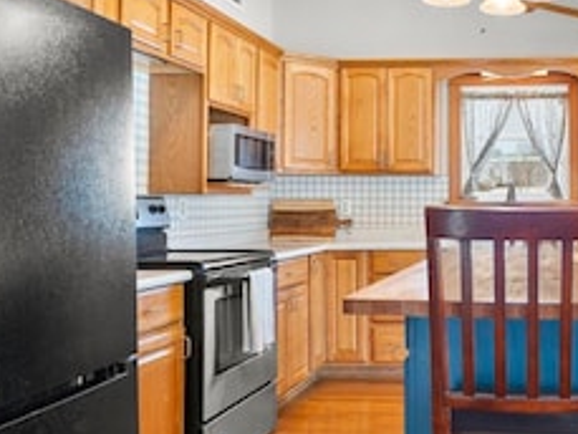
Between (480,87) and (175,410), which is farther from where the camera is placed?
(480,87)

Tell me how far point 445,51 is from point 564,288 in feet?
12.8

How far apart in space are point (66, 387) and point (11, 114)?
729 millimetres

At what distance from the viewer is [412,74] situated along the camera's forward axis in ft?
16.6

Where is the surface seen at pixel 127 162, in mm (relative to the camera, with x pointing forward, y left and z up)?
(2446, 448, 165)

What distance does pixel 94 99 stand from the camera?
90.1 inches

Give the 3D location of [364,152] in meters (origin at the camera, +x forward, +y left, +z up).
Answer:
(5.18, -0.54, 0.44)

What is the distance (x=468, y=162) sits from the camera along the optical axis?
17.1 ft

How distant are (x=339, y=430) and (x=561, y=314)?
256cm

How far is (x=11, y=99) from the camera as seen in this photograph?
1986 millimetres

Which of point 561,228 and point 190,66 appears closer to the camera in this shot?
point 561,228

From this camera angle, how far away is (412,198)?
17.5 feet

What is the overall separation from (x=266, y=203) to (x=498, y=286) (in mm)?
3946

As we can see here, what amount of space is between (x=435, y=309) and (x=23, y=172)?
1.05 m

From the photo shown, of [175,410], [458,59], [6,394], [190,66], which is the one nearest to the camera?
[6,394]

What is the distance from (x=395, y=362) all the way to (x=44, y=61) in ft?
10.7

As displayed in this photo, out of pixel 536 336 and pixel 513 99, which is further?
pixel 513 99

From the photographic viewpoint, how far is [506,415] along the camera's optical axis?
179 cm

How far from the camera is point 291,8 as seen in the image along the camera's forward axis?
213 inches

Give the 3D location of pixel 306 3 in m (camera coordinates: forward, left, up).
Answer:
(5.38, -0.15, 1.50)

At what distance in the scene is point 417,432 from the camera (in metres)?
2.11

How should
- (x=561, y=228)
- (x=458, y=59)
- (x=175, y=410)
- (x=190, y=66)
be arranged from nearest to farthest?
(x=561, y=228)
(x=175, y=410)
(x=190, y=66)
(x=458, y=59)

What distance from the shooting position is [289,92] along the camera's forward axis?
199 inches
